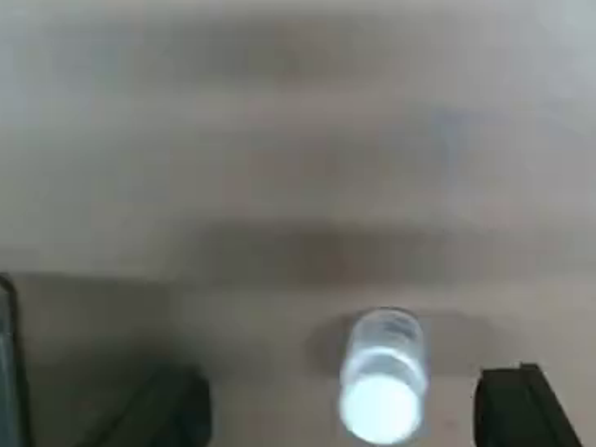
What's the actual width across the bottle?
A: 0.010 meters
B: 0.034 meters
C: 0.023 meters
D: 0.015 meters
B: 0.034 meters
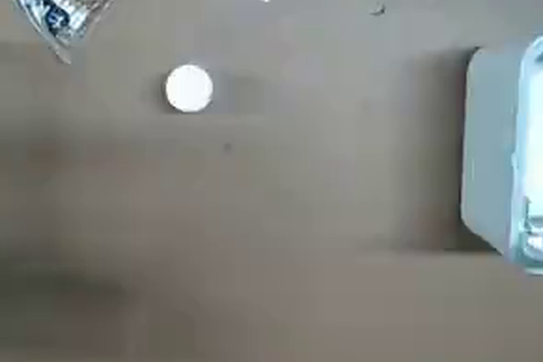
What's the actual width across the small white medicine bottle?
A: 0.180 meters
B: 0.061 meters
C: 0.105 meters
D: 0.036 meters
D: 0.036 meters
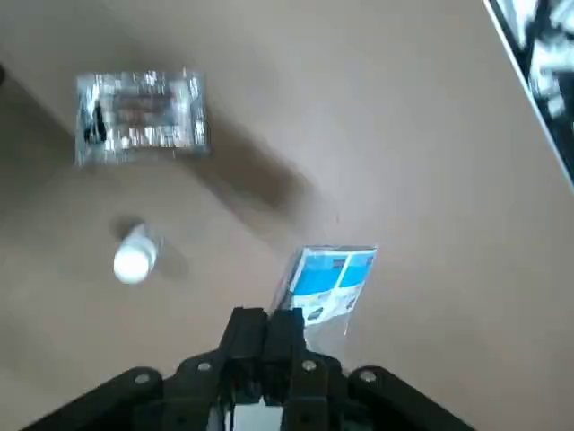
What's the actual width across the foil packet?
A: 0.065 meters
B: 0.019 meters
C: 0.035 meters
A: 0.065 meters
